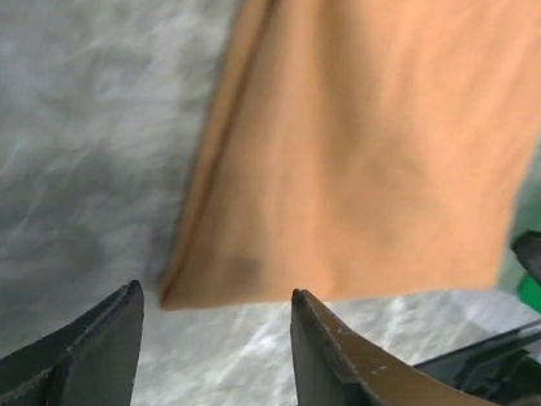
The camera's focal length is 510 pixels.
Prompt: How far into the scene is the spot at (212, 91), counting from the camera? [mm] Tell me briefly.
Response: The distance between the lens and the spot at (212, 91) is 150 mm.

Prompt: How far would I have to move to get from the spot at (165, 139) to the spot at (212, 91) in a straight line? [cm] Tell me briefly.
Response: Going straight from the spot at (165, 139) to the spot at (212, 91) covers 2.0 cm.

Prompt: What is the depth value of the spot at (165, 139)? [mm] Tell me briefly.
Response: The camera is separated from the spot at (165, 139) by 146 mm.

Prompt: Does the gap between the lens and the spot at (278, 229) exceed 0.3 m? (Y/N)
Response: N

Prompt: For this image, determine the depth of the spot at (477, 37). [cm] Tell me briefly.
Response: From the viewpoint of this photo, the spot at (477, 37) is 19.4 cm away.

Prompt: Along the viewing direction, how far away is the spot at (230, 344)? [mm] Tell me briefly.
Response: The camera is separated from the spot at (230, 344) by 207 mm.

